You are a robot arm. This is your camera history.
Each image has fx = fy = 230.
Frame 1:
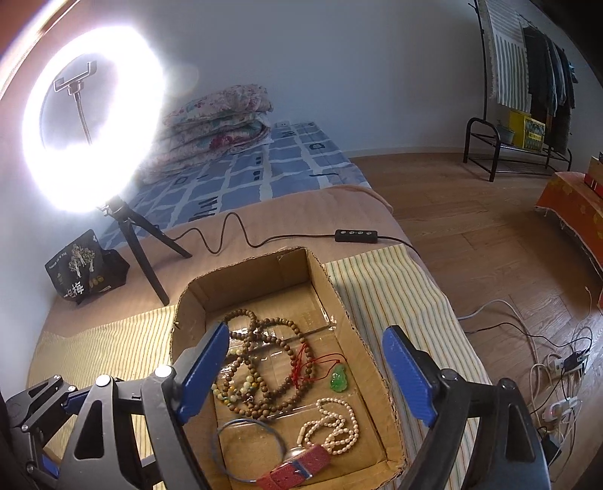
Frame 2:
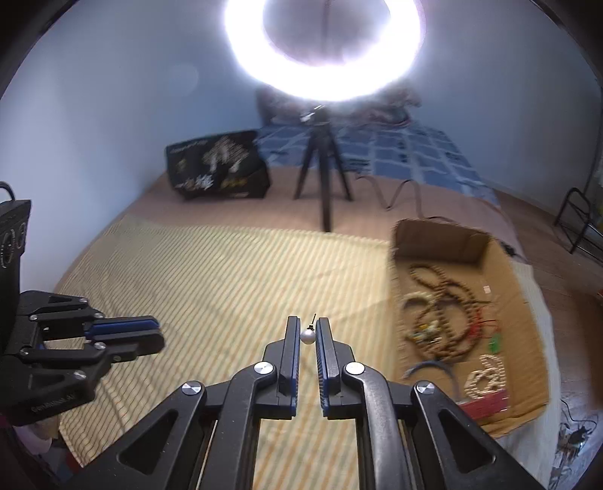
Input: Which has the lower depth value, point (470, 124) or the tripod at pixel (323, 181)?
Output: the tripod at pixel (323, 181)
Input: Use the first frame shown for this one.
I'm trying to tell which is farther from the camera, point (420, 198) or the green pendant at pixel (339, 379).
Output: point (420, 198)
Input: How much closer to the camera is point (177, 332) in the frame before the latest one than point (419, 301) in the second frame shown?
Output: 3.7 cm
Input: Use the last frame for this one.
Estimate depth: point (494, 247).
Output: 24.8 cm
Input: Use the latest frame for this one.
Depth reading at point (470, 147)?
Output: 114.8 cm
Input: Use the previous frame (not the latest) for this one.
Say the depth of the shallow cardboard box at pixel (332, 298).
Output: 23.6 cm
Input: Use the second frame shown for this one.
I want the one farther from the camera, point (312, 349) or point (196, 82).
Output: point (196, 82)
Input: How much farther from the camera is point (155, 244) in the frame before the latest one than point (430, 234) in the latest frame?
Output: 20.3 cm
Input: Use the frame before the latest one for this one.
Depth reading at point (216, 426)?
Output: 18.7 cm
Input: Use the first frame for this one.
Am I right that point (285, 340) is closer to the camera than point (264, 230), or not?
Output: yes
